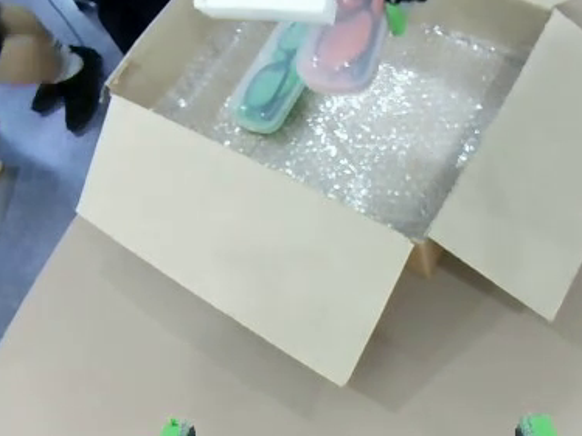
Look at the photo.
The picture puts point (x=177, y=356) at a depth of 21.0 in.
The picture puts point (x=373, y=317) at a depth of 16.4 in.
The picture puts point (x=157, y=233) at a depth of 20.3 in.
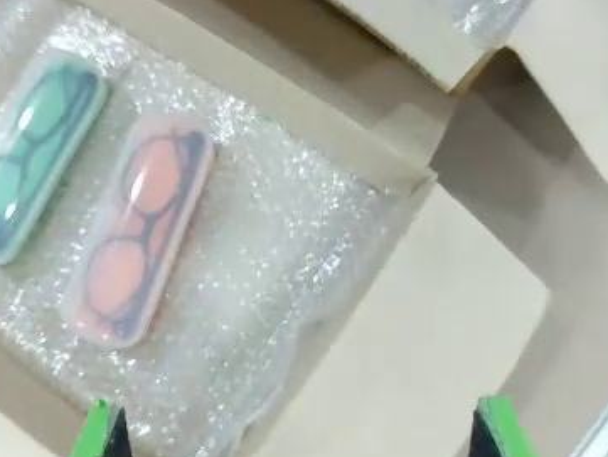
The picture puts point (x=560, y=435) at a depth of 16.3 in.
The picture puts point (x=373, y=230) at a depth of 16.5 in.
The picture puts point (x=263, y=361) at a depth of 16.4 in.
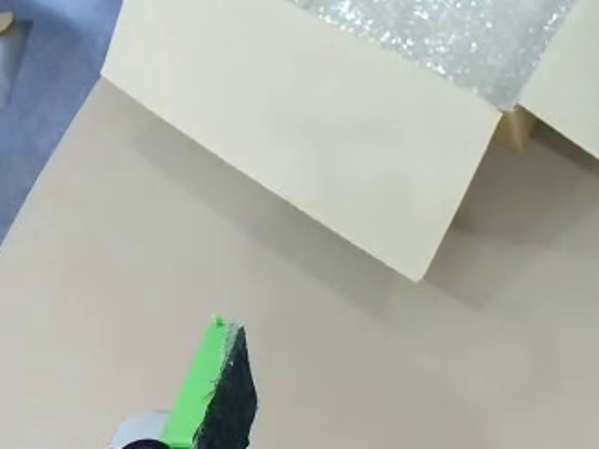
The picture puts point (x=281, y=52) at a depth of 18.4 in.
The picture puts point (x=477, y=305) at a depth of 18.6 in.
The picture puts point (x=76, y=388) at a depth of 23.2 in.
